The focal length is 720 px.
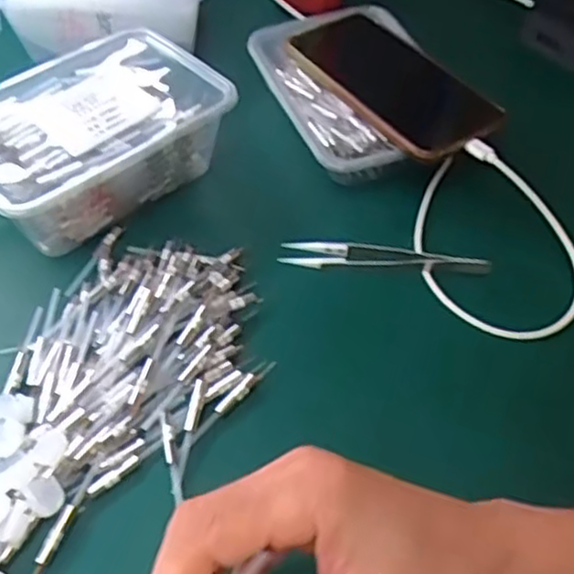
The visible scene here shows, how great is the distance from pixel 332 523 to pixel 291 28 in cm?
43.5

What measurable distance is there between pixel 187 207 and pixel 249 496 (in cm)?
30.1

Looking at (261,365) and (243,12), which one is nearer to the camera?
(261,365)

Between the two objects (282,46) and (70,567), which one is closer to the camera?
(70,567)

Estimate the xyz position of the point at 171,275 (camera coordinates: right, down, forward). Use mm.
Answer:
(-68, -7, 423)

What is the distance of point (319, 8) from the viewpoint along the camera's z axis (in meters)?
0.641

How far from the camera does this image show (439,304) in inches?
17.01

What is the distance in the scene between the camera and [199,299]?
0.423 m

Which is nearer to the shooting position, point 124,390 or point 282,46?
point 124,390

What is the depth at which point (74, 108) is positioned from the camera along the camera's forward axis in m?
0.463

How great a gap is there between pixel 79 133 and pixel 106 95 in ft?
0.137

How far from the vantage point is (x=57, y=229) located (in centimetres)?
45.1

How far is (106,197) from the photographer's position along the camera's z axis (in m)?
0.446

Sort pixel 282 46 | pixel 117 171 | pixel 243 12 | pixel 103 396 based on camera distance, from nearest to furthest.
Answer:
pixel 103 396 → pixel 117 171 → pixel 282 46 → pixel 243 12

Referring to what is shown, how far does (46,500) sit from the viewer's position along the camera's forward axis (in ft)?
1.106

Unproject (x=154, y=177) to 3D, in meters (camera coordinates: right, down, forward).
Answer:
(-0.087, -0.071, 0.467)

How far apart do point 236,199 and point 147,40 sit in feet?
0.426

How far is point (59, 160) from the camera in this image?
43.5 centimetres

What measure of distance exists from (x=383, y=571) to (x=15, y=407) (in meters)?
0.223

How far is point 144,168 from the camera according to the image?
0.452 m

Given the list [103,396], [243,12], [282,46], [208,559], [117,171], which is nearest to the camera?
[208,559]

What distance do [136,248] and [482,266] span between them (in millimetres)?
215

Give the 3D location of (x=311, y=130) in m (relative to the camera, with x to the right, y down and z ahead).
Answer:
(0.017, -0.108, 0.498)
